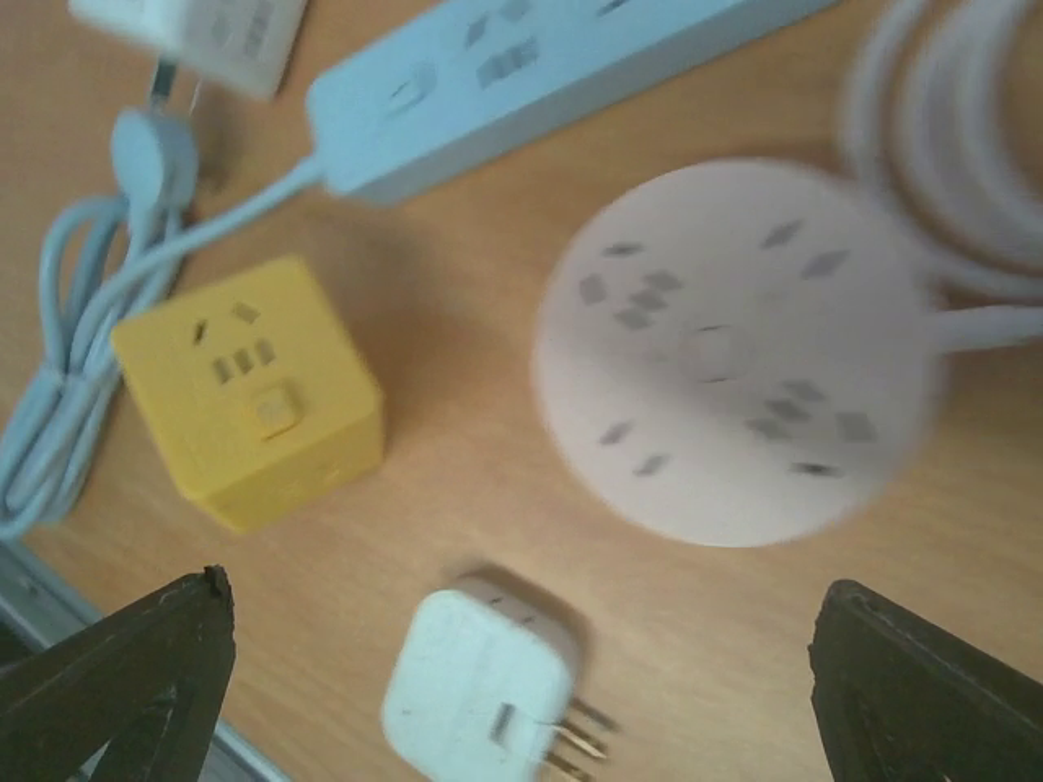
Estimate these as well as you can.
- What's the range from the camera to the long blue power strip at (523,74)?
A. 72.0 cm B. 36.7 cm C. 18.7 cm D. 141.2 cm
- C. 18.7 cm
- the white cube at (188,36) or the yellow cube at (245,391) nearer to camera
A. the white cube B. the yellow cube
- B. the yellow cube
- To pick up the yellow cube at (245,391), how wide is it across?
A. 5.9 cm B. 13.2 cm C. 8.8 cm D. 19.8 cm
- A. 5.9 cm
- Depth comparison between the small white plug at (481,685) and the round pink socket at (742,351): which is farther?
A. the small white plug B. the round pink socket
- A. the small white plug
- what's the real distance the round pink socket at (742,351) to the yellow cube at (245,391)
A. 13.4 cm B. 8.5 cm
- A. 13.4 cm
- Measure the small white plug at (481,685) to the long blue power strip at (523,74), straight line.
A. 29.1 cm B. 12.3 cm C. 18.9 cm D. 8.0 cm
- C. 18.9 cm
